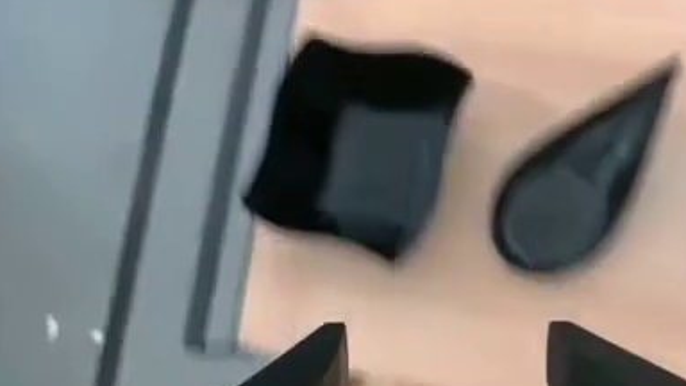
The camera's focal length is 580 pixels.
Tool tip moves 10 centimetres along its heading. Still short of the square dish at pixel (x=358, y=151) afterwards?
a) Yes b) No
a
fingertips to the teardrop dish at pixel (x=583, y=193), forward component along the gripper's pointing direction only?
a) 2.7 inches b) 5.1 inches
b
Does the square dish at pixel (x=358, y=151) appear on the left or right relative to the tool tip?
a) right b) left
b
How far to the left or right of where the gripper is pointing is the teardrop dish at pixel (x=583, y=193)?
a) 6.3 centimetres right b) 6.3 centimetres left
a
